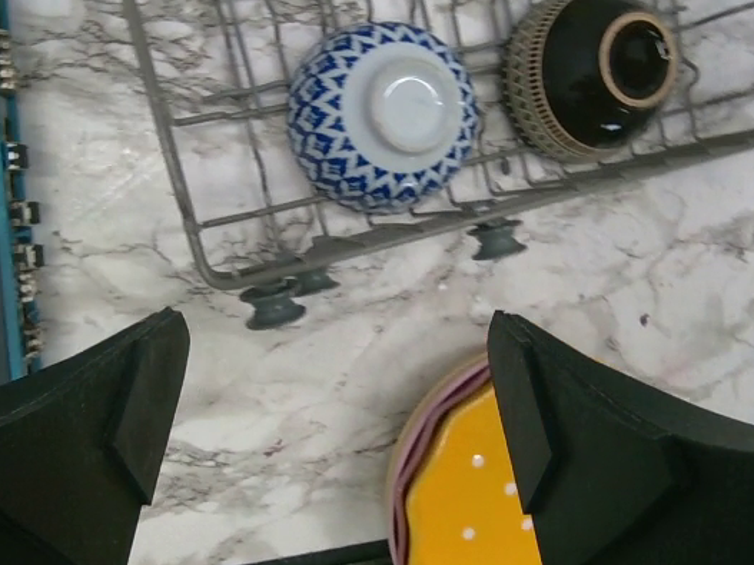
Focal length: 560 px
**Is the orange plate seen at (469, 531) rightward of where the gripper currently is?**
yes

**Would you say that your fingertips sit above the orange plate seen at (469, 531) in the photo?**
yes

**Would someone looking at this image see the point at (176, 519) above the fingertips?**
no

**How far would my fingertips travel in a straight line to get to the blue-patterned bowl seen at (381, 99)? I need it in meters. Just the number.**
0.17

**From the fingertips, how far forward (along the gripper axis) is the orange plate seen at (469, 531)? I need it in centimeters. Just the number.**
1

